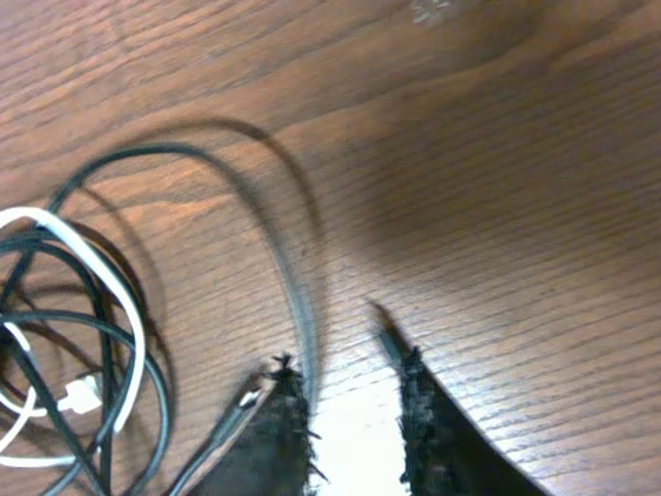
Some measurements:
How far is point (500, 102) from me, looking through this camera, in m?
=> Roughly 0.175 meters
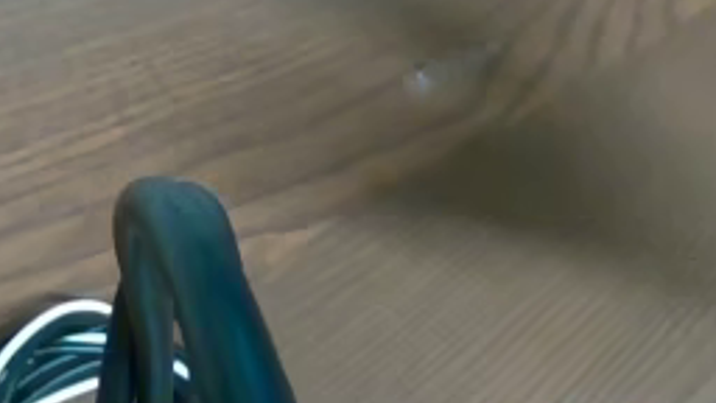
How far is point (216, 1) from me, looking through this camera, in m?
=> Roughly 0.448 meters
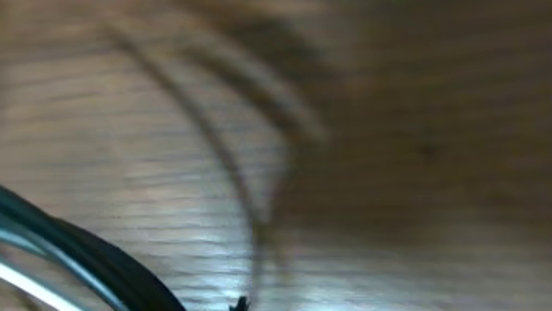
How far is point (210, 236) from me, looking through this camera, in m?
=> Roughly 0.133 meters
